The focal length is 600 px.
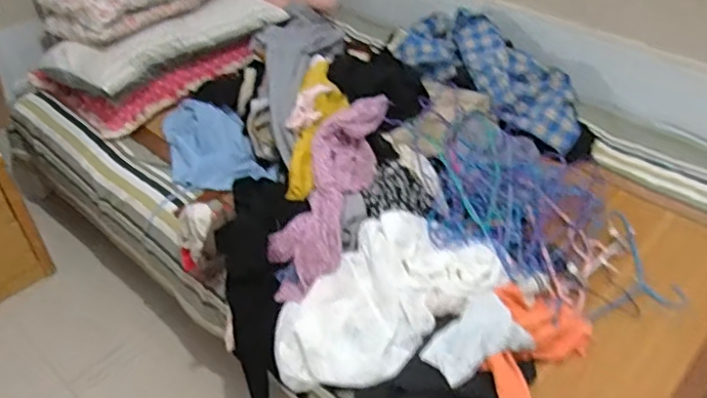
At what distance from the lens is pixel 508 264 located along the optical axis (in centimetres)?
136.4

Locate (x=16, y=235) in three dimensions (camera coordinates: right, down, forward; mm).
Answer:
(-1017, 110, 1764)

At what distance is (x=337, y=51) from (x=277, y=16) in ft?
0.999

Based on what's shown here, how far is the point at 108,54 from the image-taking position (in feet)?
5.367

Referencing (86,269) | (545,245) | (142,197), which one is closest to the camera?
(545,245)

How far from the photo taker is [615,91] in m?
2.048

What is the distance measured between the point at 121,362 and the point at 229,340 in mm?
620

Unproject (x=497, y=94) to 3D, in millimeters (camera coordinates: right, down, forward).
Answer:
(420, -304, 1776)

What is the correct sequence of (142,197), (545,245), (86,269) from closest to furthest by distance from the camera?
(545,245)
(142,197)
(86,269)

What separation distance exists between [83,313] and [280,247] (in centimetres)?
88.8

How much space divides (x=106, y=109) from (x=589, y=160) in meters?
1.386

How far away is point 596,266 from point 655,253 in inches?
7.45

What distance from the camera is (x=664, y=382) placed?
3.960 ft

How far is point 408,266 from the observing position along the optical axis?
4.259 ft

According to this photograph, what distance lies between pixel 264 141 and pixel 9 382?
108.7cm

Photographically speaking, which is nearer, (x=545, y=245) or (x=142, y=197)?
(x=545, y=245)

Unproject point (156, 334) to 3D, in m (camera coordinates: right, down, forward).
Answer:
(-0.594, 0.409, 1.777)

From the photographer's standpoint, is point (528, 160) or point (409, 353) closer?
point (409, 353)

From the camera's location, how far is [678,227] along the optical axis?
1.554m

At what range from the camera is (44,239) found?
183.6 cm

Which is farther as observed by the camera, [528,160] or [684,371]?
[528,160]

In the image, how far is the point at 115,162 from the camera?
168.5 cm

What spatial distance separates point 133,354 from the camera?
1.772 metres
